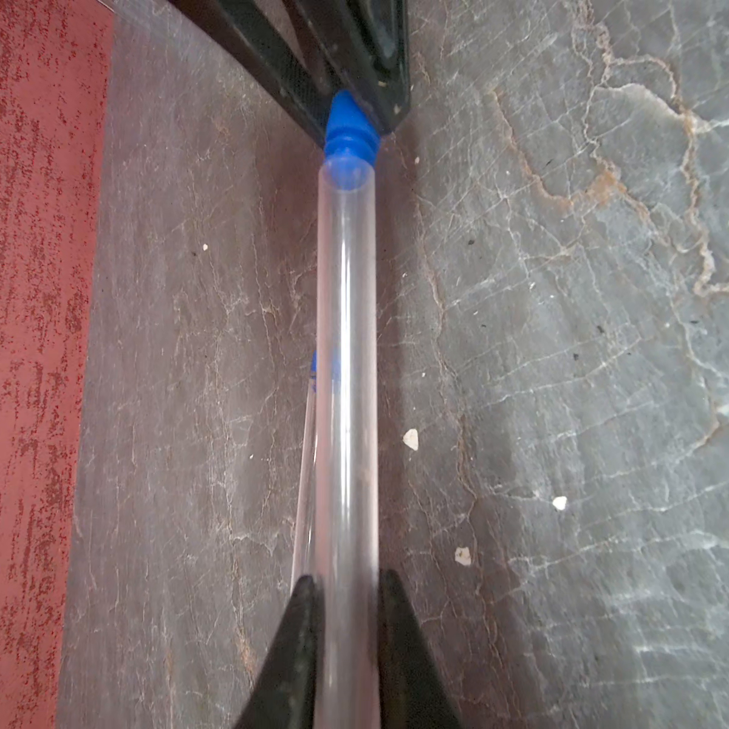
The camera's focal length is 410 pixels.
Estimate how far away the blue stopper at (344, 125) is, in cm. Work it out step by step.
Actual size ≈ 1.3 cm
Opposite edges: (327, 123), (375, 130)
Size in pixels = √((375 - 327)² + (130 - 123)²) = 49 px
Depth = focal length · actual size / size in pixels = 410 · 1.3 / 49 = 10.9 cm
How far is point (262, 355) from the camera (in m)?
0.268
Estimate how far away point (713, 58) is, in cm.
12.9
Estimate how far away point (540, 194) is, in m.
0.160
